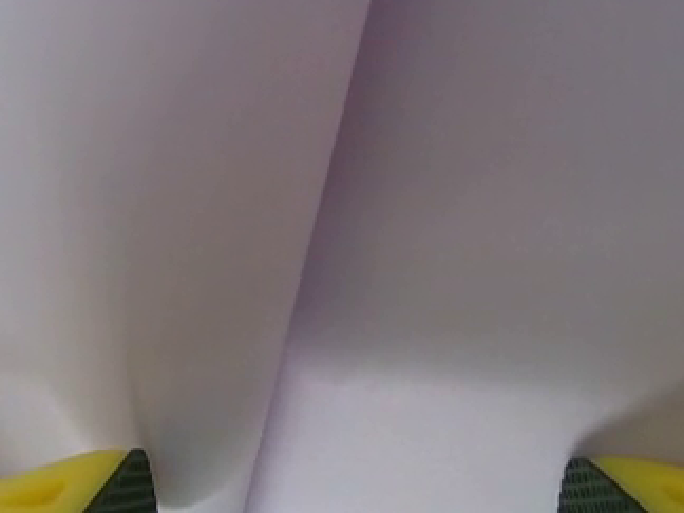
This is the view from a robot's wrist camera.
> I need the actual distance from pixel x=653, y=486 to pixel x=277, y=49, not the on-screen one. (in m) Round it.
0.06m.
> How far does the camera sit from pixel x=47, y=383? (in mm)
124mm.
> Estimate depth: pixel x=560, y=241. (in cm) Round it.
8cm.
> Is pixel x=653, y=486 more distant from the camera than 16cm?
No.
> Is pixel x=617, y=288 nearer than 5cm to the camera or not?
No.
